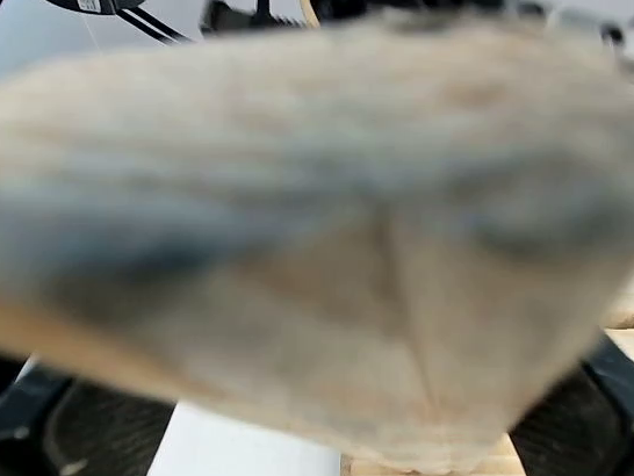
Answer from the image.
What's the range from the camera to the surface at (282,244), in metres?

0.064 m

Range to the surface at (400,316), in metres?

0.065 m

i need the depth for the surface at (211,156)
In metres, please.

0.080 m

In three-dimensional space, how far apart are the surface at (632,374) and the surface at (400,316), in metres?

0.043 m

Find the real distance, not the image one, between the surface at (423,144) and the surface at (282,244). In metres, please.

0.039 m

